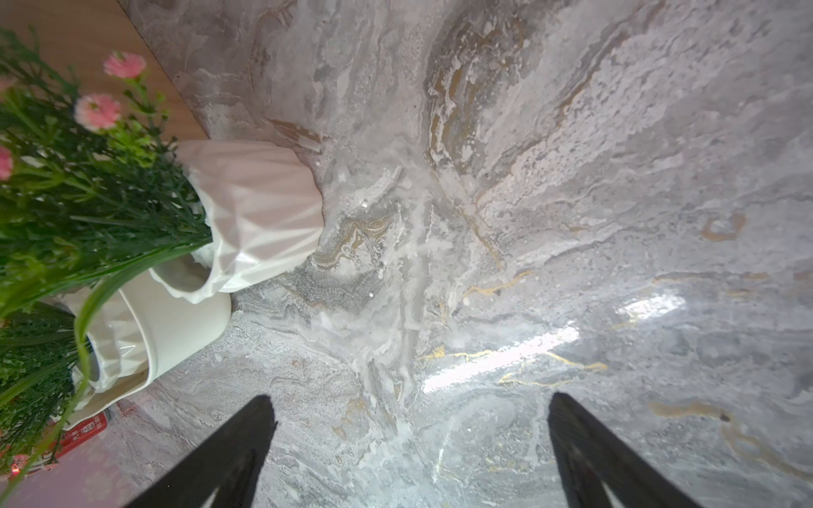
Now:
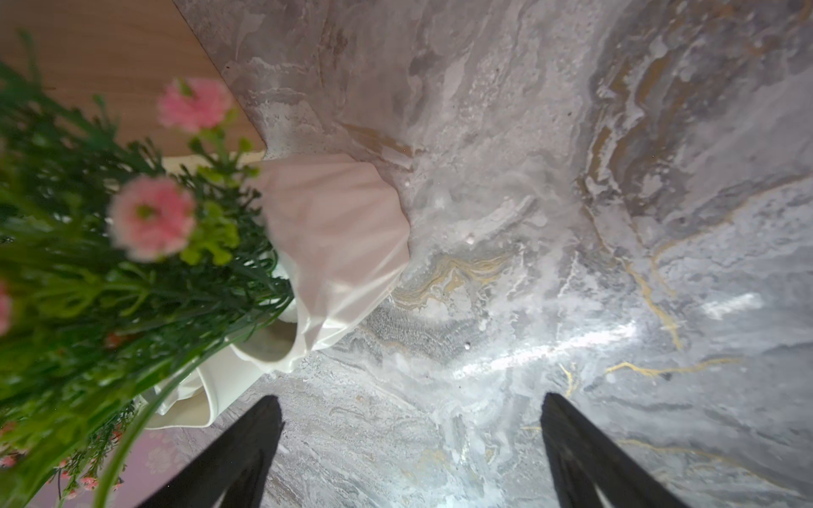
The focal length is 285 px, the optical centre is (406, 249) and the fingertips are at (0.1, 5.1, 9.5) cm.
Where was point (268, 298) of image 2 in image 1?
[190, 229]
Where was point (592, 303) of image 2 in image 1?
[446, 243]
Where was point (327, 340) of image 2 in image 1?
[244, 275]
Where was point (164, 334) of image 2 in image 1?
[104, 232]
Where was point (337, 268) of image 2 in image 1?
[249, 212]
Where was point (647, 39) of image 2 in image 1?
[449, 57]
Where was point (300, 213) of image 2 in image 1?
[220, 170]
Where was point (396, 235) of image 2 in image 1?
[308, 201]
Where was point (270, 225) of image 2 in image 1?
[191, 170]
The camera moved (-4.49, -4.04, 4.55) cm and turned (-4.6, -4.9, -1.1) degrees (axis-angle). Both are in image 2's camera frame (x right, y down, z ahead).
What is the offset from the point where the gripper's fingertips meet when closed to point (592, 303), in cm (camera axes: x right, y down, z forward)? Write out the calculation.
Same point in image 1: (446, 243)
Lens distortion: small
Without the rotation = (446, 243) rotated by (4.6, 4.9, 1.1) degrees = (472, 221)
Parallax in x = 472 - 592 = -120 px
Pixels from centre = 472 - 406 = 66 px
Depth = (focal length × move right - pixels from centre × move ahead) / parallax = (285 × (-4.49) - 66 × 4.55) / (-120) = (-1279.65 - 300.3) / (-120) = -1579.95 / (-120) = 13.2 cm
Right of the camera = (x - centre x) × depth / focal length = (592 - 406) × 13.2 / 285 = 8.6 cm
Down from the camera = (y - centre y) × depth / focal length = (303 - 249) × 13.2 / 285 = 2.5 cm
Offset = (right, down, depth) - fingertips = (8.6, 2.5, 13.2) - (0.1, 5.1, 9.5) = (8.5, -2.6, 3.7) cm
Between the fingers? no
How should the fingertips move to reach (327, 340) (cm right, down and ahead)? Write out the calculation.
Same point in image 1: (244, 275)
Lens distortion: small
Without the rotation = (244, 275) rotated by (4.6, 4.9, 1.1) degrees = (275, 249)
Parallax in y = 249 - 340 = -91 px
Pixels from centre = 249 - 249 = 0 px
Depth = (focal length × move down - pixels from centre × move ahead) / parallax = (285 × (-4.04) - 0 × 4.55) / (-91) = (-1151.4 - 0) / (-91) = -1151.4 / (-91) = 12.7 cm
Right of the camera ≈ -3.5 cm
Down from the camera ≈ 3.8 cm
Offset = (right, down, depth) - fingertips = (-3.5, 3.8, 12.7) - (0.1, 5.1, 9.5) = (-3.6, -1.3, 3.2) cm
Between the fingers? no
